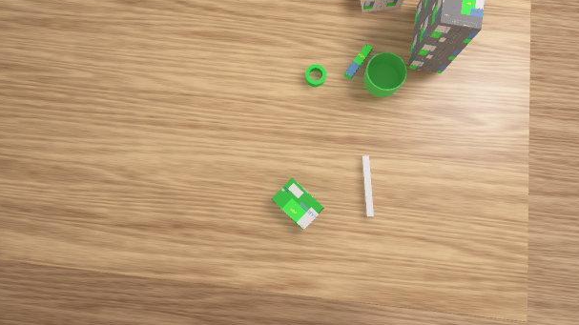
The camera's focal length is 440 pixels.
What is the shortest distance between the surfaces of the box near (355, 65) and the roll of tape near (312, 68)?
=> 1.7 in
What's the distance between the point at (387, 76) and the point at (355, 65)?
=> 3.3 in
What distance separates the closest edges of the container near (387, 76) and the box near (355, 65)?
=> 0.6 in
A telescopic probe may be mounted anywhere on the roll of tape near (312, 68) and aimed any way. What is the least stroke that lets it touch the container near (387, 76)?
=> 3.5 in
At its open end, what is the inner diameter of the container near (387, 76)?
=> 3.4 in
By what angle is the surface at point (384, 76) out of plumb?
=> 90°
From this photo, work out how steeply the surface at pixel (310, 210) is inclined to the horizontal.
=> 0°
